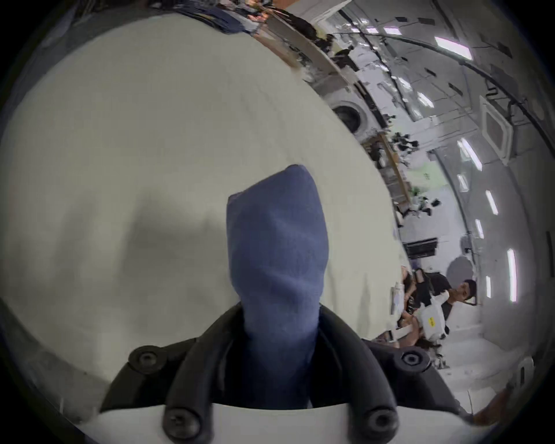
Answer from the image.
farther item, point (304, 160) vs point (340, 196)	point (340, 196)
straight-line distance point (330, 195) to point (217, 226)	330 millimetres
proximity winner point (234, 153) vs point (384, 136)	point (234, 153)
